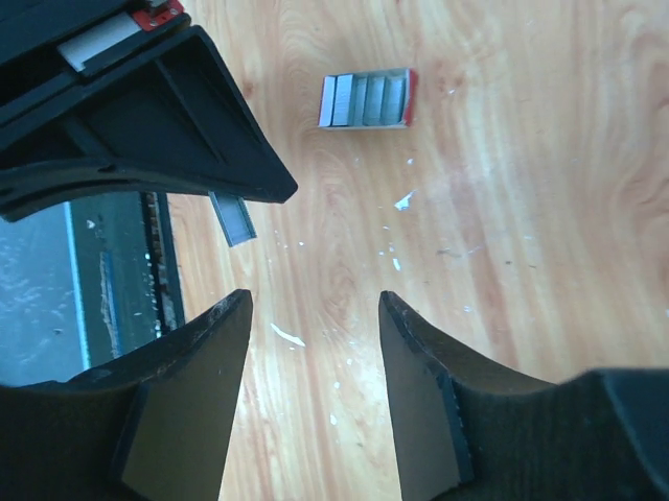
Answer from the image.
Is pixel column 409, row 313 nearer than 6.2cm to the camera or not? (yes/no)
no
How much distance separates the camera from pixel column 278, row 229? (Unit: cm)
Depth: 32.8cm.
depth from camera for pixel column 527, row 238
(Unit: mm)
Looks like 241mm.
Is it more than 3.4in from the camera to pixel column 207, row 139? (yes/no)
yes
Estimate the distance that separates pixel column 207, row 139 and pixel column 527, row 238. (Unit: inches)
Just about 7.4in.
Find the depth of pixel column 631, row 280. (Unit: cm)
Approximately 21.6cm.
